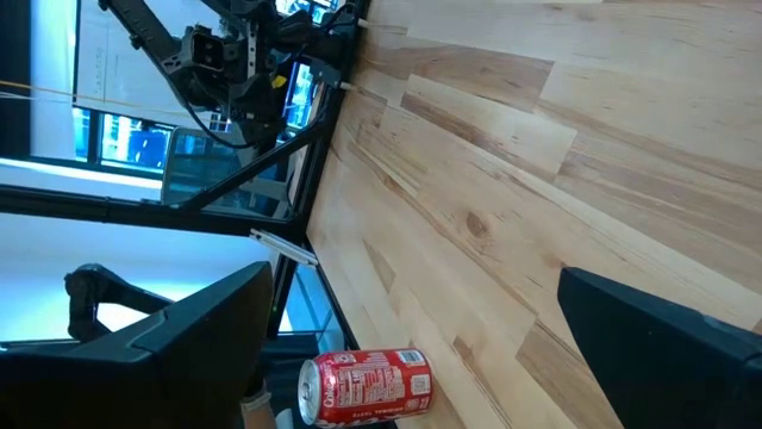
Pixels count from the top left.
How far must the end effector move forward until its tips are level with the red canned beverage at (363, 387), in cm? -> 17.4 cm
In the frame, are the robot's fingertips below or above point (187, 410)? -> above
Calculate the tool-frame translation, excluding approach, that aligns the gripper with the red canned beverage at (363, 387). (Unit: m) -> 0.032 m to the left, 0.212 m down
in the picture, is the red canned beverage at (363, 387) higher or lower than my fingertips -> lower
